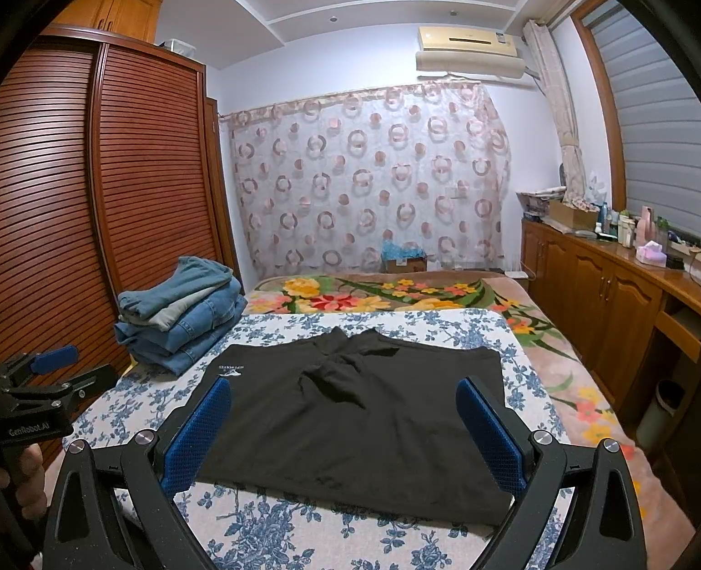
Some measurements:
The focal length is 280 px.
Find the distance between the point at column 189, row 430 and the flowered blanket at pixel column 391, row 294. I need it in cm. 116.5 cm
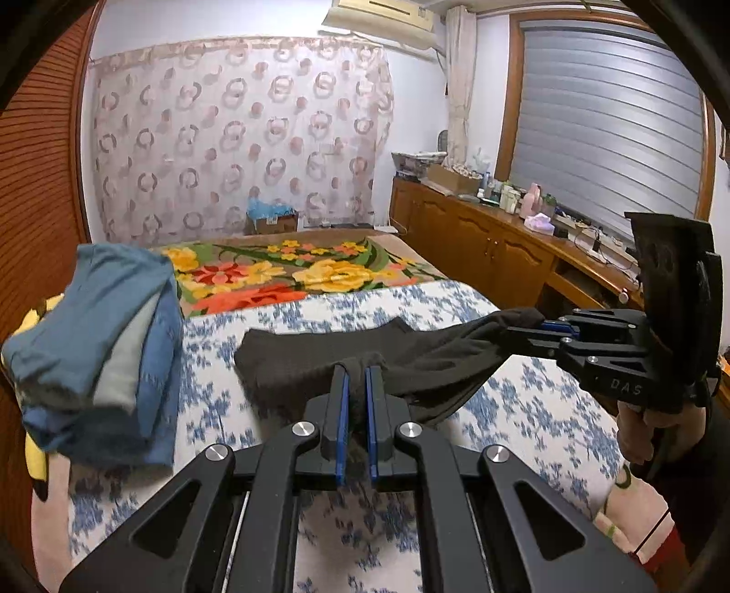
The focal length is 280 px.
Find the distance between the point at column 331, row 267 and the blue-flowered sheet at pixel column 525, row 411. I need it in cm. 92.2 cm
